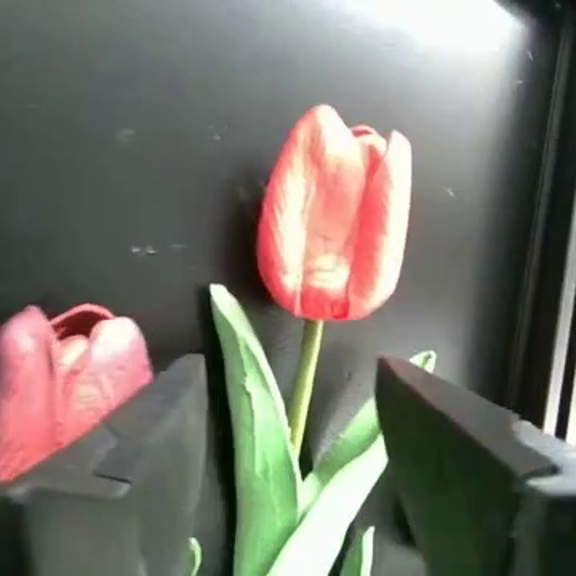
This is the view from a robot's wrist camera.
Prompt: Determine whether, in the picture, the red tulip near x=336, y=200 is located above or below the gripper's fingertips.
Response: In the picture, the red tulip near x=336, y=200 is above the gripper's fingertips.

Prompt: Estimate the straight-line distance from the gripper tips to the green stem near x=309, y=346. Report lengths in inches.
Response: Something like 1 in.

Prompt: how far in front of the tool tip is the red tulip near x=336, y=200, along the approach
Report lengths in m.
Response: 0.02 m along the approach axis.

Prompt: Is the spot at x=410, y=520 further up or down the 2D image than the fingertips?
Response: In the 2D image, the spot at x=410, y=520 appears further down.

